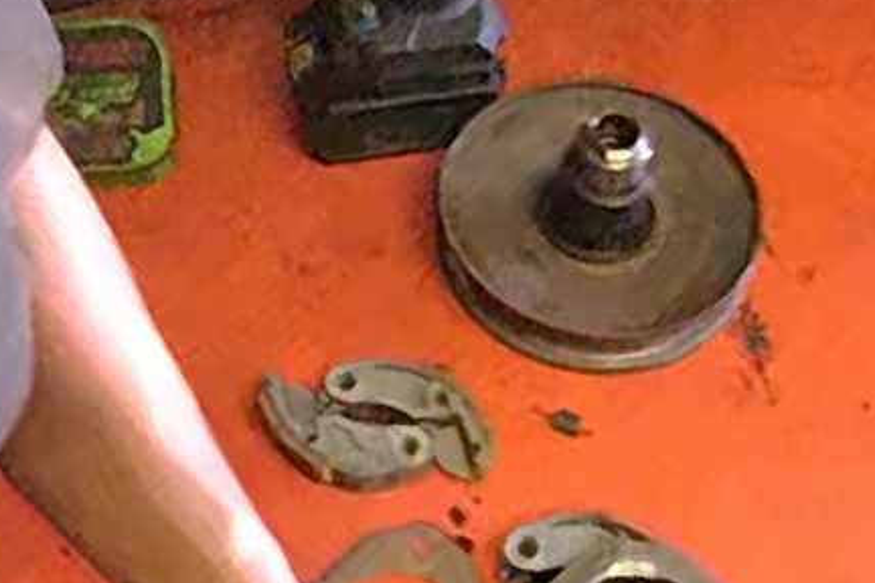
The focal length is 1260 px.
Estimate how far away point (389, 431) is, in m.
0.581
